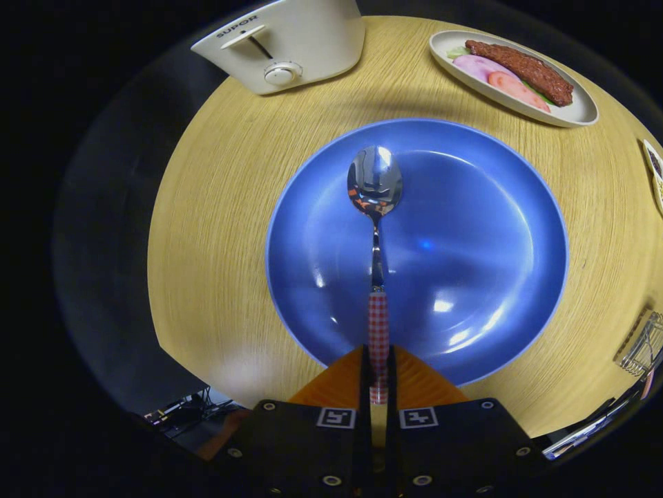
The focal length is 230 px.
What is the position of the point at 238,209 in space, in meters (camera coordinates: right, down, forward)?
(-0.088, -0.042, 0.196)

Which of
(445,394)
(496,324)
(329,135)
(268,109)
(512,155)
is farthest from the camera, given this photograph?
(268,109)

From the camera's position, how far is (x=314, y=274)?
6.33 inches

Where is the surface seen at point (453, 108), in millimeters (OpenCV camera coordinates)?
(89, -134, 130)

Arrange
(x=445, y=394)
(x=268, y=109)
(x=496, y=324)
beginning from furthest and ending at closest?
1. (x=268, y=109)
2. (x=496, y=324)
3. (x=445, y=394)

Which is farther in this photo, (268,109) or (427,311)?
(268,109)

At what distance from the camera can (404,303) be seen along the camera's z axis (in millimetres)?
143

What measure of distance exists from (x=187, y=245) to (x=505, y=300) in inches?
12.34

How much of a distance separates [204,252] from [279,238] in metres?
0.124

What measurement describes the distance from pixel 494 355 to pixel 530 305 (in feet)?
0.157

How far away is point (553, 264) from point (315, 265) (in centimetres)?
16.4

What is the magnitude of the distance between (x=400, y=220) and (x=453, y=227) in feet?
0.116

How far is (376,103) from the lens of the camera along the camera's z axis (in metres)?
0.151

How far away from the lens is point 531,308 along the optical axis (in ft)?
0.338

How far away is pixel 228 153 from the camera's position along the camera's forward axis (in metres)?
0.202

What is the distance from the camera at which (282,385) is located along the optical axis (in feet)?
0.637

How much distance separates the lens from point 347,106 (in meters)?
0.159

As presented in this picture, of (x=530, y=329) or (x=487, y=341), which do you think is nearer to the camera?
(x=530, y=329)

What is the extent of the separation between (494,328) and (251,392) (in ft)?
0.903

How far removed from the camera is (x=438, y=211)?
0.133 metres

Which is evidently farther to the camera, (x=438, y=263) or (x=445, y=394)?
(x=438, y=263)

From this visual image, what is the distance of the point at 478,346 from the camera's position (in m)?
0.121

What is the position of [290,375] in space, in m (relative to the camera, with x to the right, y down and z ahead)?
(-0.048, 0.140, 0.189)
